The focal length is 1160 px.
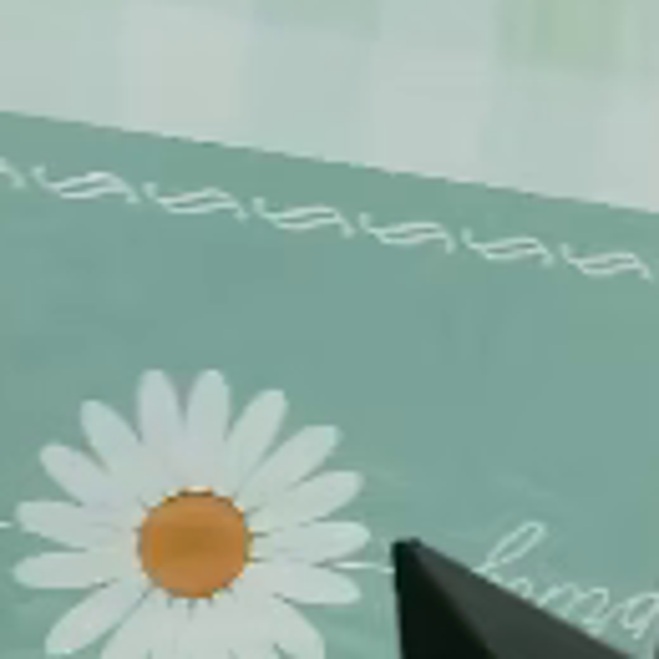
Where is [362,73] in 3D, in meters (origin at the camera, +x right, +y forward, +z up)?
(0.011, 0.389, 0.084)

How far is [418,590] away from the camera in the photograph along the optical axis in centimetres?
18.4

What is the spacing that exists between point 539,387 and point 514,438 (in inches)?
0.80

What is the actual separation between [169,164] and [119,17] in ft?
0.160

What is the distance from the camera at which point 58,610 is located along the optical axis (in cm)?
39.2

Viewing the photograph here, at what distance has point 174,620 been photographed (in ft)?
1.329

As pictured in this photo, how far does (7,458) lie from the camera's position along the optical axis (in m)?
0.378

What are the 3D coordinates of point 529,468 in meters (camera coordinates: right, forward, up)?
(0.072, 0.435, -0.051)

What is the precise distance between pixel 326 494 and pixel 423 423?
1.67 inches

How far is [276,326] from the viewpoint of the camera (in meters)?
0.396

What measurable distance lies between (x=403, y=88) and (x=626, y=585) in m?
0.207

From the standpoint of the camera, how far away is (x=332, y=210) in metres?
0.395

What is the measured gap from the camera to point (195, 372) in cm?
39.1

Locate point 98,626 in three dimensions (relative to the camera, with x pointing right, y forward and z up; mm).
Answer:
(-80, 397, -104)

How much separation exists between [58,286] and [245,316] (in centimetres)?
6.4

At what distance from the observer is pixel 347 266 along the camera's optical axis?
40.0cm

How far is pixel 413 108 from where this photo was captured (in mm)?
396

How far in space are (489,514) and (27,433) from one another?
0.558 ft
